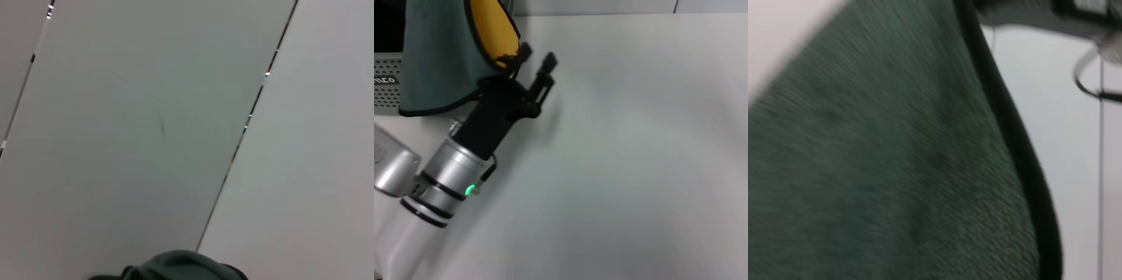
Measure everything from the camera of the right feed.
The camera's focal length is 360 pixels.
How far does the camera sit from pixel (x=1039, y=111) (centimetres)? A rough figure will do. 69 centimetres.
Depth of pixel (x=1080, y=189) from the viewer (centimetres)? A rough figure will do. 72 centimetres.
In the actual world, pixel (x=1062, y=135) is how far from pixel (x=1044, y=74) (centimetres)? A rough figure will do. 13 centimetres.
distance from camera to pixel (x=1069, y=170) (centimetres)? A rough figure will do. 71 centimetres.
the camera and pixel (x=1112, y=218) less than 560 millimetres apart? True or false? False.
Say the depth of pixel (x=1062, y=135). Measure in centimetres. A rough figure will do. 72 centimetres.
